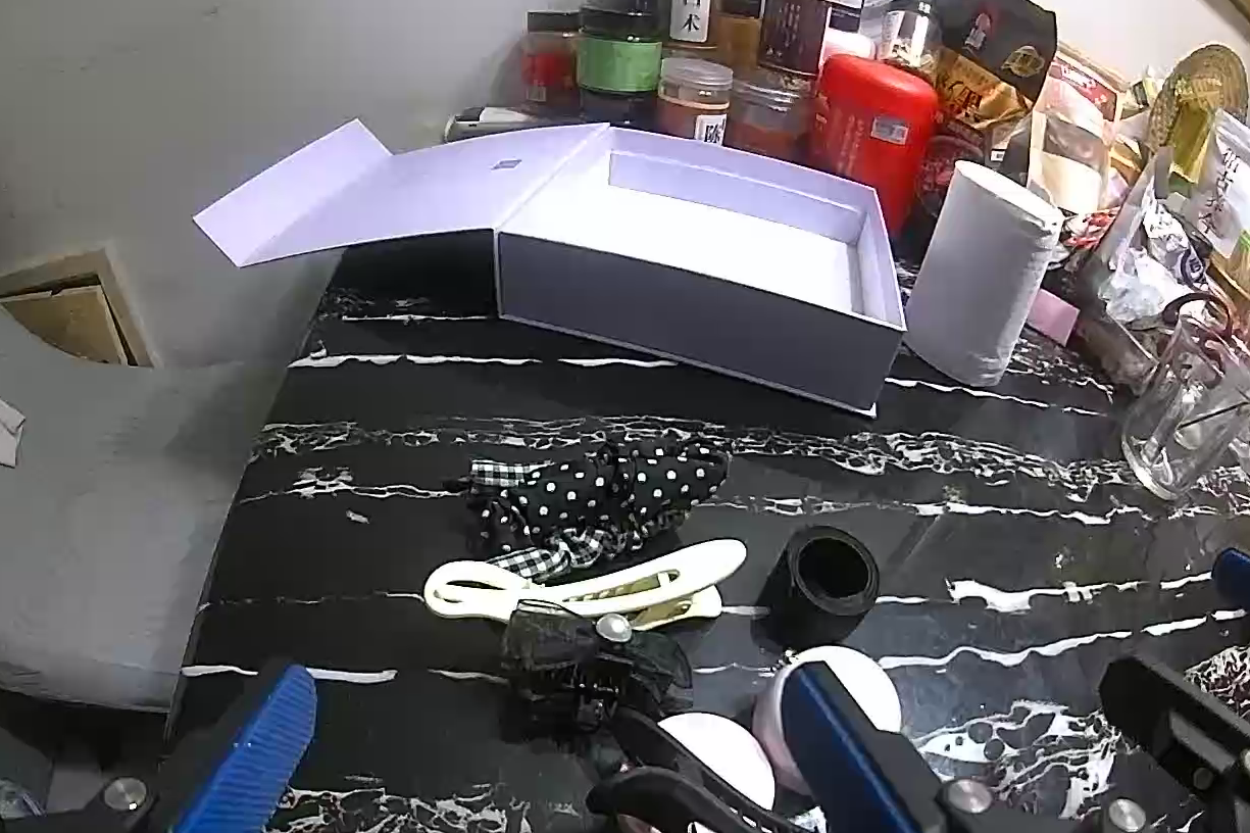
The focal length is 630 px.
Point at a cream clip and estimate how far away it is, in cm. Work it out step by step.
Pixel: (592, 590)
Endpoints: (426, 604), (726, 579)
Apparent size = √((726 − 426)² + (604 − 579)²) = 301 px
Physical size ≈ 11.2 cm
Distance from the camera = focal length × physical size / apparent size = 630 × 11.2 / 301 = 23.4 cm
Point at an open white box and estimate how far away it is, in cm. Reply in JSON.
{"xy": [735, 258], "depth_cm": 41.7}
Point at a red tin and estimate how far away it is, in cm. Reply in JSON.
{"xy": [872, 126], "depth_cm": 39.2}
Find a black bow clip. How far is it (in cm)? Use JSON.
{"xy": [582, 656], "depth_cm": 19.3}
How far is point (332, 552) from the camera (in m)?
0.257
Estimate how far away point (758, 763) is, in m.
0.176
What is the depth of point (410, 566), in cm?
25.4
